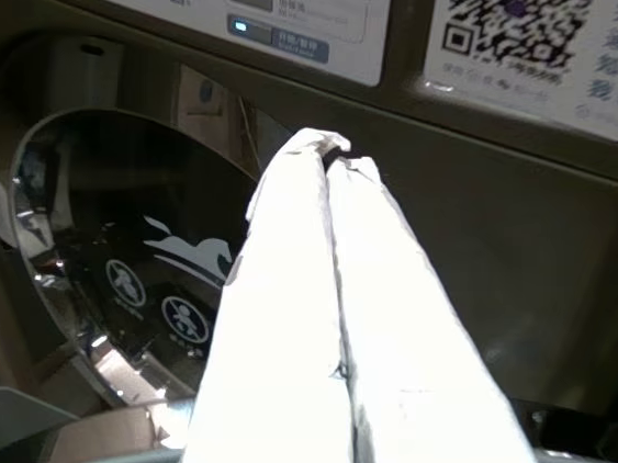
Query: Find the real distance, not the image one, between point 570,40 and point 485,53. A rough figure will do.
Result: roughly 4 cm
Query: 20 cm: is point 516,117 farther than that from the camera?
Result: Yes.
Query: In terms of distance to the camera, which is greater: point 485,53 or point 226,161?
Result: Point 226,161 is further away.
